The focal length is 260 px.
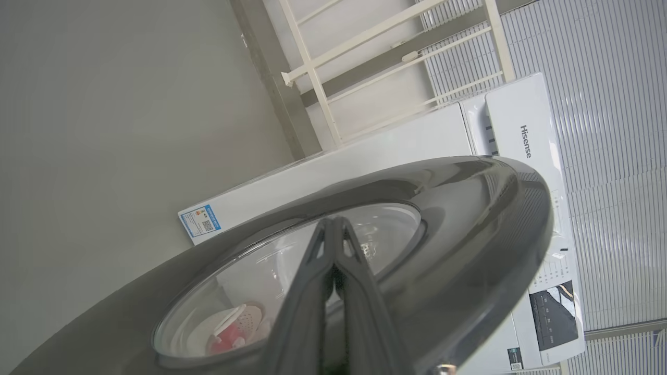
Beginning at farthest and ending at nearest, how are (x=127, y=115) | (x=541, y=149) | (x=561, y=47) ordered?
(x=561, y=47), (x=127, y=115), (x=541, y=149)

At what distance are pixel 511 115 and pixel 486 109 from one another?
0.042 meters

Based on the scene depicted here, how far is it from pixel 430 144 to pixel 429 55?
40.24 inches

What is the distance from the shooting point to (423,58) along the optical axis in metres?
1.223

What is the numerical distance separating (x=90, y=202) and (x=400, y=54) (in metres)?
1.377

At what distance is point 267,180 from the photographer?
0.540 metres

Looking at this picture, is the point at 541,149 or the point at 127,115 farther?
the point at 127,115

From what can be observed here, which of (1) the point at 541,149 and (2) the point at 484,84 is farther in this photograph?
(2) the point at 484,84

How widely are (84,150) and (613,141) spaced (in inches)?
87.68

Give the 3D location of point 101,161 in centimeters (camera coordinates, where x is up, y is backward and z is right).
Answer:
(9.7, -57.2, -55.0)

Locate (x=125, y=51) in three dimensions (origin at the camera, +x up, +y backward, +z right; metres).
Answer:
(0.438, -0.696, -0.608)

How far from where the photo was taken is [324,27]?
1.318m

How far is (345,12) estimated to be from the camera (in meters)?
1.277

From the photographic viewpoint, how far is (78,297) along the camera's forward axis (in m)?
0.468

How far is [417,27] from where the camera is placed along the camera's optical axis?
122.9 centimetres

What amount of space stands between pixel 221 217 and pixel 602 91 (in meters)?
1.879

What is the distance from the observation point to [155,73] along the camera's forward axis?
0.781 m

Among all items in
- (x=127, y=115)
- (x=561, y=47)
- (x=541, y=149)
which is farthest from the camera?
(x=561, y=47)

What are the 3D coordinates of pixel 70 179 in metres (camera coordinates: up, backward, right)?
(0.050, -0.504, -0.556)

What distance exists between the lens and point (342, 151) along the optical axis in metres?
0.485

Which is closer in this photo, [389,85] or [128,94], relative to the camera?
[128,94]

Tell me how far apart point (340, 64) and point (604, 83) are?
1.374 meters

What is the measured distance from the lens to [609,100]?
124.9 cm
